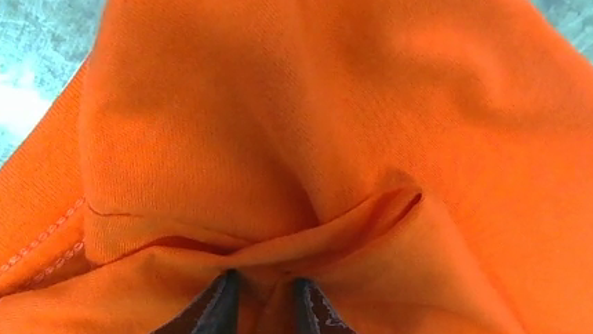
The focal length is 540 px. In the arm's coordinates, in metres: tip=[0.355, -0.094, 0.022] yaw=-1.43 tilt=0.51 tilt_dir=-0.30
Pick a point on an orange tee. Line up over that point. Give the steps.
Orange tee: pixel (317, 93)
Spot straight below the gripper: (264, 288)
Offset right in the picture ≈ 0.014 m
Offset up in the picture ≈ 0.053 m
Picture right, in the arm's axes = (cos(yaw), sin(yaw)) = (cos(-1.43), sin(-1.43)) = (0.140, -0.990)
Picture up, in the arm's axes = (-sin(yaw), cos(yaw)) = (0.990, 0.140)
Move = offset right * picture right + offset up * picture up = 0.014 * (0.140, -0.990) + 0.053 * (0.990, 0.140) = (0.054, -0.006) m
Goal = tip + move = (0.355, -0.094) + (0.054, -0.006) = (0.409, -0.100) m
Length of the move = sqrt(0.054^2 + (-0.006)^2) = 0.054 m
Already lined up (within 0.02 m)? 0.054 >= 0.02, so no
